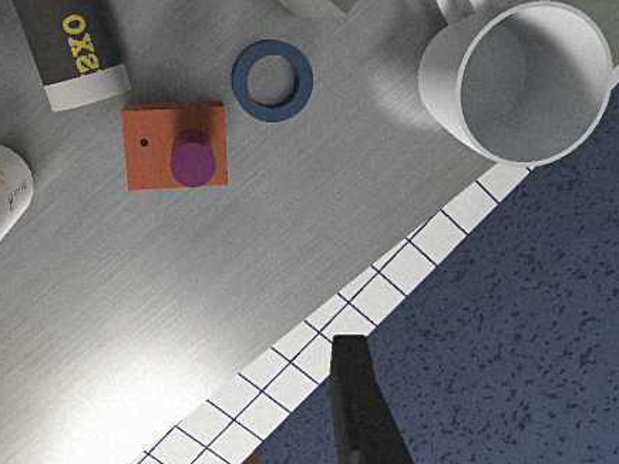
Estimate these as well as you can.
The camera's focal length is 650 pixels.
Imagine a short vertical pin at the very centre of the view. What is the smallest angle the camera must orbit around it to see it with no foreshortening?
Approx. 68 deg
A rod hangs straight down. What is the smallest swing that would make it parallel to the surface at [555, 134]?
Approx. 4 deg
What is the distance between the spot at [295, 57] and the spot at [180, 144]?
Approx. 9 cm
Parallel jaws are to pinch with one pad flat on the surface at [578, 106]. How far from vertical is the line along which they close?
Approx. 86 deg
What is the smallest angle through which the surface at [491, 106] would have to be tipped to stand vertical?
Approx. 90 deg
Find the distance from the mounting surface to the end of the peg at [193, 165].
Approx. 5 cm
